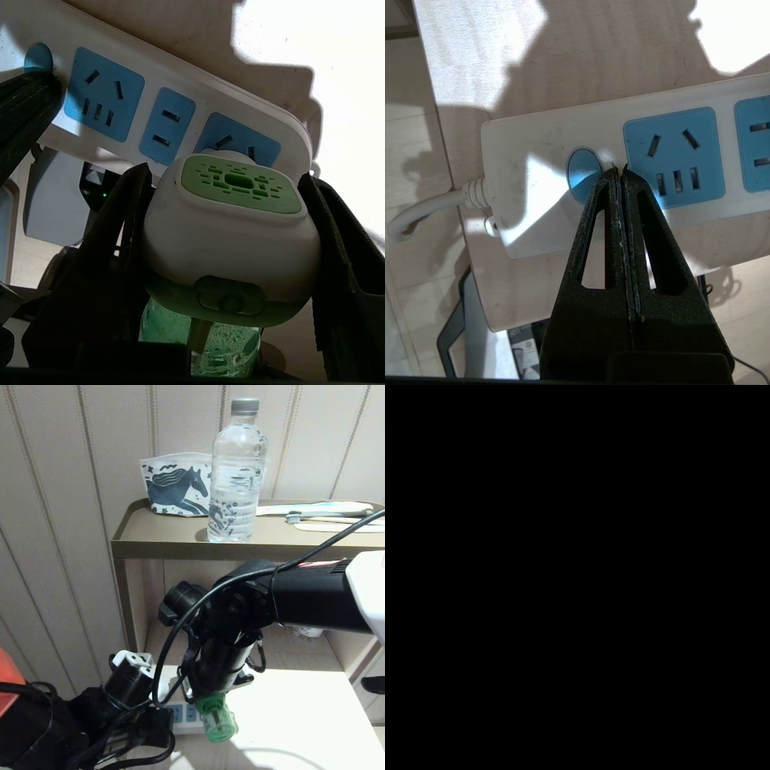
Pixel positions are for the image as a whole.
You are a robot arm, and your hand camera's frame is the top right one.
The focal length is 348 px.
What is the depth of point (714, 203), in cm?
12.7
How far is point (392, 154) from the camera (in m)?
0.822
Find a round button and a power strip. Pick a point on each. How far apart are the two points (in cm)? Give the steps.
Round button: pixel (581, 166), depth ≈ 12.3 cm
Power strip: pixel (544, 144), depth ≈ 12.1 cm
Gap in the image plane ≈ 1.5 cm
Depth gap = 12.3 − 12.1 = 0.2 cm
Distance = √(gap in the image plane² + depth gap²) = √(1.5² + 0.2²) = 1.5 cm
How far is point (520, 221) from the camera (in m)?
0.124
